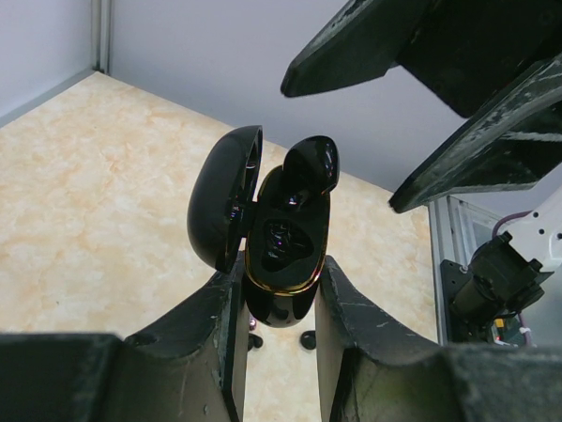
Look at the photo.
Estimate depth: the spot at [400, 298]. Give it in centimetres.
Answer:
about 59.9 centimetres
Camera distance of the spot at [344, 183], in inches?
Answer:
about 30.3 inches
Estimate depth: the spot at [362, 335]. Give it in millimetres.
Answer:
about 76 millimetres
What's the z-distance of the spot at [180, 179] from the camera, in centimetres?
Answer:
about 63.9 centimetres
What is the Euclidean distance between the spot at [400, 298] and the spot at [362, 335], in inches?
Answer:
about 22.0 inches
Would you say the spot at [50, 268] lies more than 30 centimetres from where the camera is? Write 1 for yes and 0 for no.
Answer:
1
